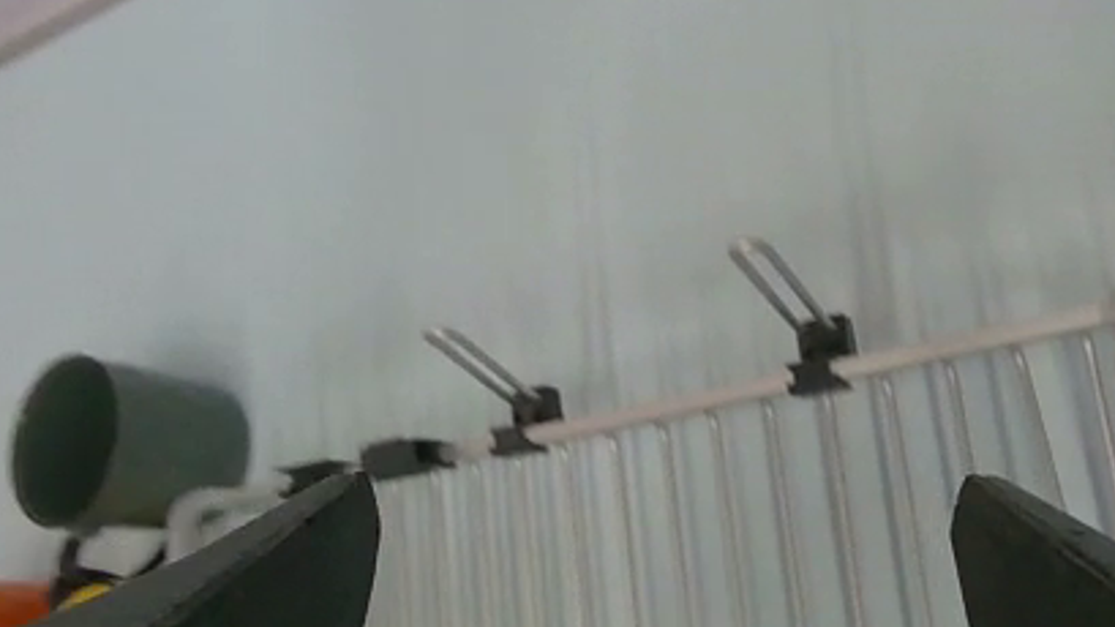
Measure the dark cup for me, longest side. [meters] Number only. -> 0.119
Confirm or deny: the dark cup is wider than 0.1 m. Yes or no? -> no
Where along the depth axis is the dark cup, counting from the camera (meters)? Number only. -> 0.523
